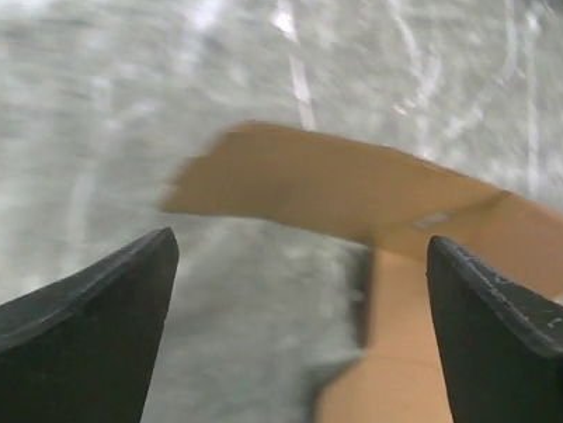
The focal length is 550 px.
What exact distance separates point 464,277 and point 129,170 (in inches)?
7.36

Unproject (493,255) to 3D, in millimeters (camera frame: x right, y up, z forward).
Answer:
(97, -20, 246)

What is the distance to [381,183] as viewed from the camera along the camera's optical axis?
230mm

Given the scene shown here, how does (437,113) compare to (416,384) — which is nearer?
(416,384)

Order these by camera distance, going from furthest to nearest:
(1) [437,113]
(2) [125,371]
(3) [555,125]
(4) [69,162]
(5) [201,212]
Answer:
(3) [555,125] → (1) [437,113] → (5) [201,212] → (4) [69,162] → (2) [125,371]

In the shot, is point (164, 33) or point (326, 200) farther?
point (164, 33)

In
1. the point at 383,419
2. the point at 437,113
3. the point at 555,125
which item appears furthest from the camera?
the point at 555,125

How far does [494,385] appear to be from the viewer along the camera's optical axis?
0.092m

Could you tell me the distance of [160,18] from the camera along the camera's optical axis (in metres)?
0.280

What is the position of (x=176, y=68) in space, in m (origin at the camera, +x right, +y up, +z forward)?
(-0.053, 0.073, 0.279)

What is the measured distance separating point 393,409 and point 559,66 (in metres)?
0.309

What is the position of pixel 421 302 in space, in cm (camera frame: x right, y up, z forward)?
(8.3, -5.3, 32.1)

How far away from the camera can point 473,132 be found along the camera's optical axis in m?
0.368

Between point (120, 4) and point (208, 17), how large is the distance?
0.150 ft

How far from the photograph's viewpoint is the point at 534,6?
42.7 cm

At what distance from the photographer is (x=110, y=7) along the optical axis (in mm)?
269

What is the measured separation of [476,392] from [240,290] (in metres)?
0.181

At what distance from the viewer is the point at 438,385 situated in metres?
0.316

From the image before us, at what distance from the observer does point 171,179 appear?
0.880ft

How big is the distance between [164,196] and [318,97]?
4.25 inches

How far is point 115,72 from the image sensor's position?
26.5 cm

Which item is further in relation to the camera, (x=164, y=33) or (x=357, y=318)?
(x=357, y=318)
